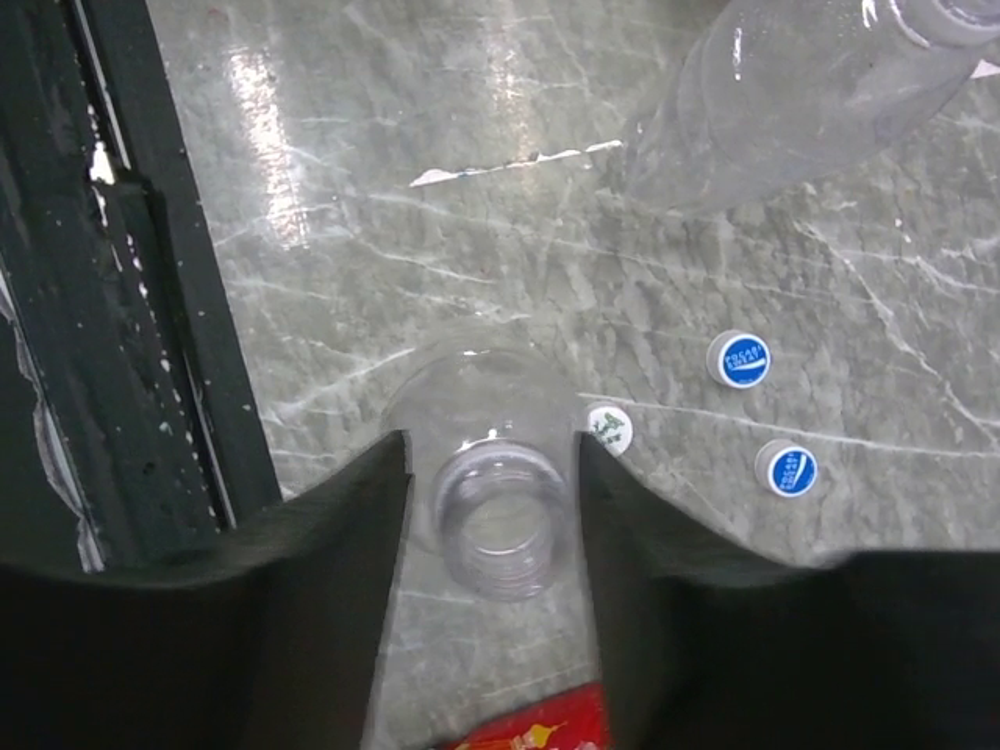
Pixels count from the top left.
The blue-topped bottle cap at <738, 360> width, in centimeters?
3.4cm
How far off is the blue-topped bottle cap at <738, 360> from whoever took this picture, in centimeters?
32.4cm
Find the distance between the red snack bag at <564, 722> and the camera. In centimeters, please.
33.3cm
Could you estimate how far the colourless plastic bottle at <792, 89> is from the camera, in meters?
0.165m
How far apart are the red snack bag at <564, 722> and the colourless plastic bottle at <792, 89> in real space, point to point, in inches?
12.6in
